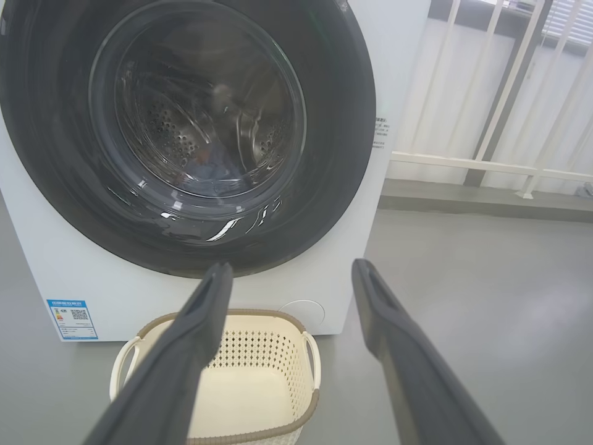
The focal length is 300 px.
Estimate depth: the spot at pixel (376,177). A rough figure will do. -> 47 cm.
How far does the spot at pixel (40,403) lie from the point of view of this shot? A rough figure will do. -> 47 cm.
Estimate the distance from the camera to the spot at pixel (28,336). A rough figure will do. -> 57 cm.
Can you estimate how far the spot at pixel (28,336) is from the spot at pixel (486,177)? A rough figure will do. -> 186 cm.
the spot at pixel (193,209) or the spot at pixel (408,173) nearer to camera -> The spot at pixel (193,209).
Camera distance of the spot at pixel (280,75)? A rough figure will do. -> 37 cm.
